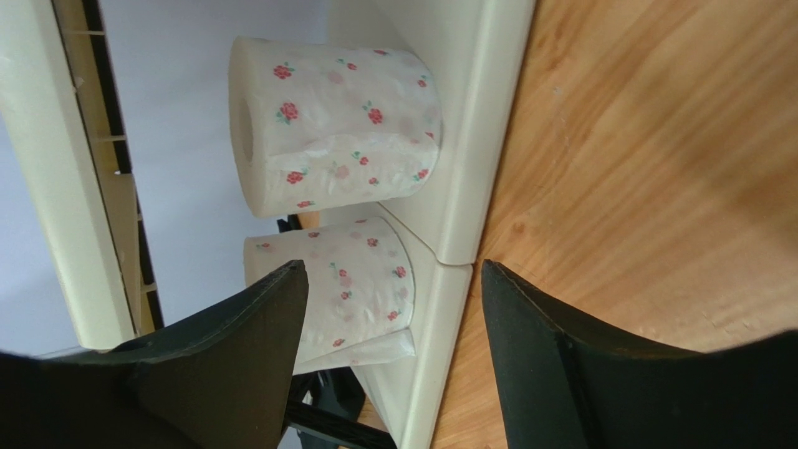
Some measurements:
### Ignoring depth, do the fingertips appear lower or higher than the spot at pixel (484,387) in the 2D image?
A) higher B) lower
A)

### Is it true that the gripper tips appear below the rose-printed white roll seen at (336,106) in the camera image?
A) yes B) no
A)

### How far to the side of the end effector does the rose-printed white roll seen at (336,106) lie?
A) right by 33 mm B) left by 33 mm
B)

